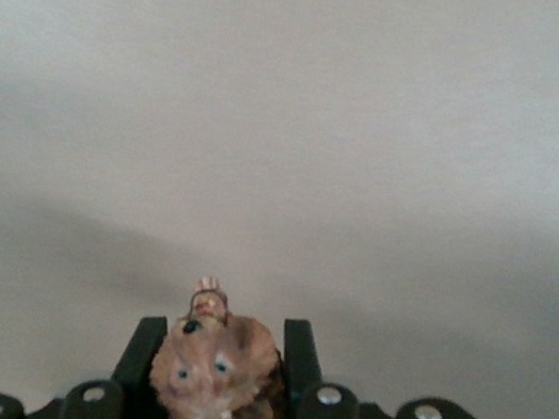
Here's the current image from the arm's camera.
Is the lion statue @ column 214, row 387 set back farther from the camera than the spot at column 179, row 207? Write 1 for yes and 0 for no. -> 0
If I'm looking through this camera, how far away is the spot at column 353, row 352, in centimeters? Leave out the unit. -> 26.5
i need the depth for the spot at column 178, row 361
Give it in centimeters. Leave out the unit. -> 12.1
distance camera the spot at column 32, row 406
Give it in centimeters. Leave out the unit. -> 26.5
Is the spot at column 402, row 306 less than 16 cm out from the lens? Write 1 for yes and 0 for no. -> 0
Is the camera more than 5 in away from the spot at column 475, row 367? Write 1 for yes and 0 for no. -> 1
